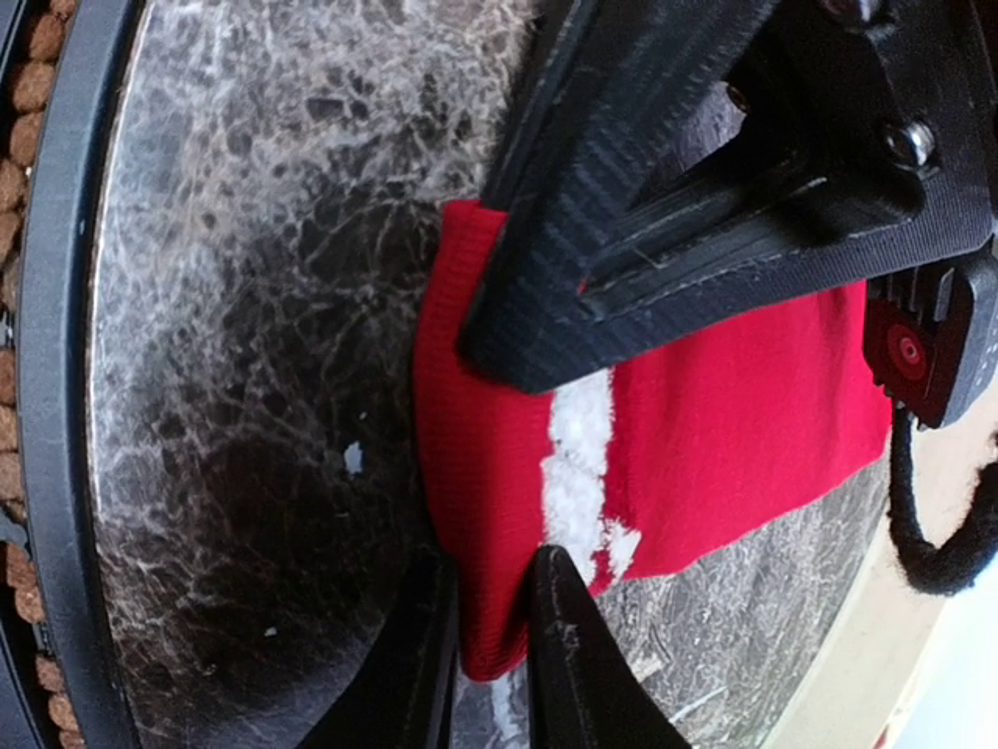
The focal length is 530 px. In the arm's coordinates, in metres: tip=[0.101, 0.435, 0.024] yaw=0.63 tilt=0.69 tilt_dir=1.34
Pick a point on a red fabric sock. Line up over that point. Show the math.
Red fabric sock: at (652, 461)
Spot straight below the gripper: (486, 562)
Error right in the picture ≈ 0.043 m
Error up in the picture ≈ 0.007 m
Picture right, in the arm's axes = (cos(yaw), sin(yaw)) = (cos(0.63), sin(0.63)) = (0.808, 0.589)
Picture up, in the arm's axes = (-sin(yaw), cos(yaw)) = (-0.589, 0.808)
Move = error right × picture right + error up × picture up = 0.043 × (0.808, 0.589) + 0.007 × (-0.589, 0.808) = (0.031, 0.031) m
New position = tip + move = (0.101, 0.435) + (0.031, 0.031) = (0.132, 0.466) m
Length of the move = √(0.031² + 0.031²) = 0.044 m
Already lined up (within 0.02 m)? 0.044 ≥ 0.02, so no
